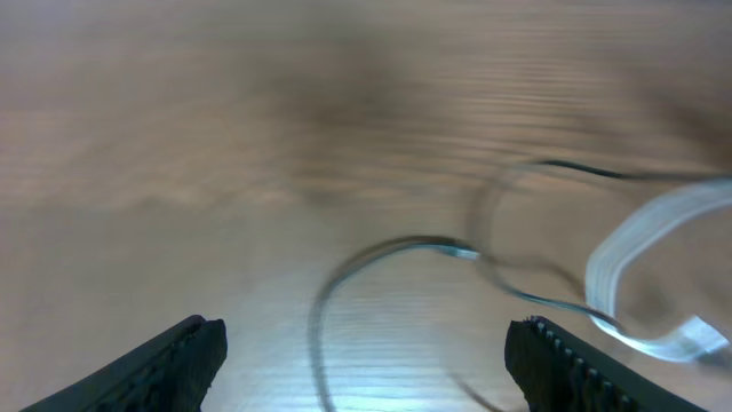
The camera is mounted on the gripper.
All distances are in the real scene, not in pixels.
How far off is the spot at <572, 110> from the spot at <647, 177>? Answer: 9.5 centimetres.
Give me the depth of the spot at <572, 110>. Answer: 35.1 centimetres.
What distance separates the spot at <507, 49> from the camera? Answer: 35.4 centimetres.
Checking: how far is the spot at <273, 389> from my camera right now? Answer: 29.4 centimetres.
